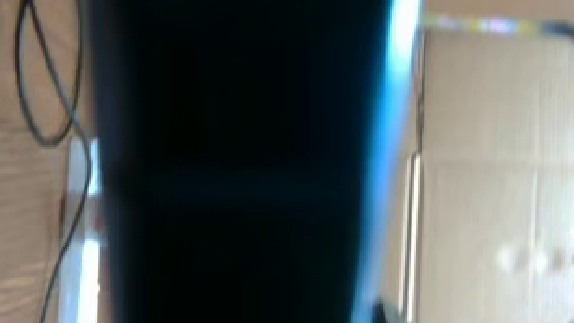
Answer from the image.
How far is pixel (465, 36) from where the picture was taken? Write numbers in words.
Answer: Forty inches
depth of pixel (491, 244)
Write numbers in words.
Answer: Thirty-nine inches
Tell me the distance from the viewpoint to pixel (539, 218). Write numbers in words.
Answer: Forty inches
